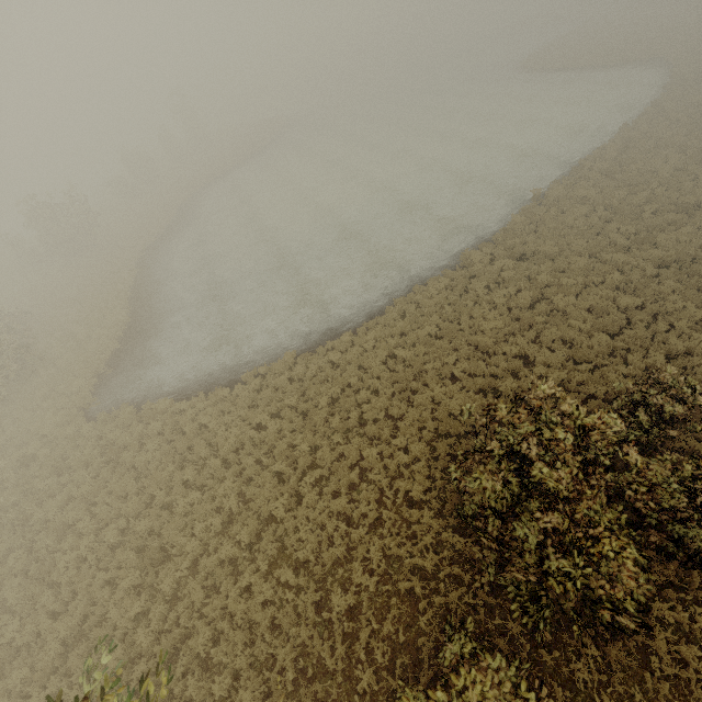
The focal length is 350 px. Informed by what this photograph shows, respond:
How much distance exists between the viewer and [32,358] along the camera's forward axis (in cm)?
2242

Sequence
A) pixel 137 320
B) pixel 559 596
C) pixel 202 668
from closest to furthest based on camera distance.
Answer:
1. pixel 559 596
2. pixel 202 668
3. pixel 137 320

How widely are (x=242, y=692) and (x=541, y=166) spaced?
31.3m

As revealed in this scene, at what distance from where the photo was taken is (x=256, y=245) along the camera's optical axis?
89.8ft

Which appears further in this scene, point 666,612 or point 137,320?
point 137,320

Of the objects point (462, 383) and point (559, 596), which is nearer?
point (559, 596)

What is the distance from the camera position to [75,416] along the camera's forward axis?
17219 mm

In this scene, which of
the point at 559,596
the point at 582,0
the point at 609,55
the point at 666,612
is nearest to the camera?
the point at 559,596

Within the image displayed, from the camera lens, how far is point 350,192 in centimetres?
3059

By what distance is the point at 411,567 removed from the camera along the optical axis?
9.47 metres

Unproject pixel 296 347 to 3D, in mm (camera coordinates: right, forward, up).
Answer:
(-2702, 17469, 191)

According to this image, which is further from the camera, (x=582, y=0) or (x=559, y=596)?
(x=582, y=0)

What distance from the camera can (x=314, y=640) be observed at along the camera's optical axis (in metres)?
8.66

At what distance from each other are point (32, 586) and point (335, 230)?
2385 cm

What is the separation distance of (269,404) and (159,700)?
350 inches

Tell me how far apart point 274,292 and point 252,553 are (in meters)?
14.9

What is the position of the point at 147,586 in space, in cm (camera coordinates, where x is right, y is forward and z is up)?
(-640, 1105, -740)

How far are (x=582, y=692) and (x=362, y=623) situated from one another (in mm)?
4819

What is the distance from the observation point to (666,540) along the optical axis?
840 centimetres

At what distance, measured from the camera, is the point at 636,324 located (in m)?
13.2

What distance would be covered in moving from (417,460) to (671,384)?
698cm

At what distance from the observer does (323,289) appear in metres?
20.9
